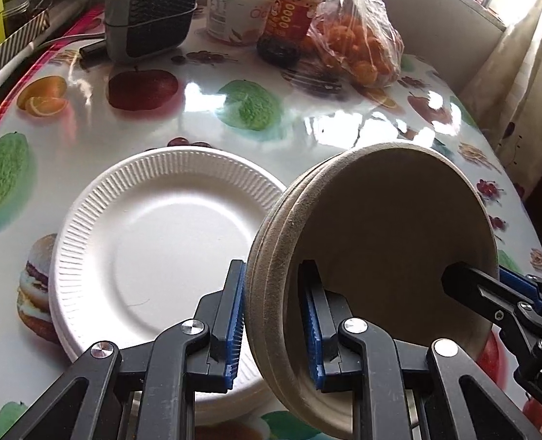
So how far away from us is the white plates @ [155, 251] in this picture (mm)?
184 mm.

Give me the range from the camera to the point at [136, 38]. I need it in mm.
261 mm.

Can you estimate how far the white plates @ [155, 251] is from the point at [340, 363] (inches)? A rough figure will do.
6 in.

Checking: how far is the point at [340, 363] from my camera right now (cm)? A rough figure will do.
7 cm.

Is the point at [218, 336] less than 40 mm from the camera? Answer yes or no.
No.

